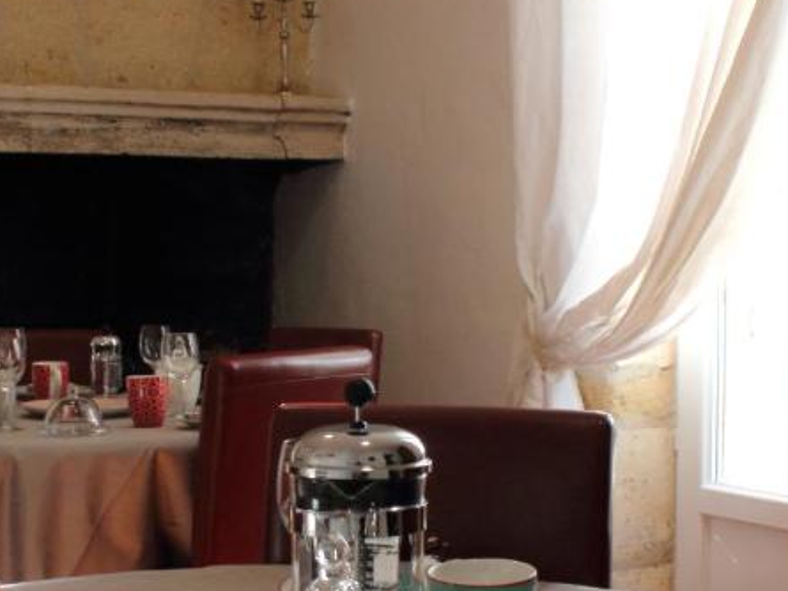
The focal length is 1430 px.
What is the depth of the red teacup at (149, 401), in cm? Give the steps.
Edge pixels: (147, 373), (147, 428)
Physical size: about 11.3 cm
Apparent size = 428 - 373 = 55 px
Depth = focal length * physical size / apparent size = 1430 * 11.3 / 55 = 293.8 cm
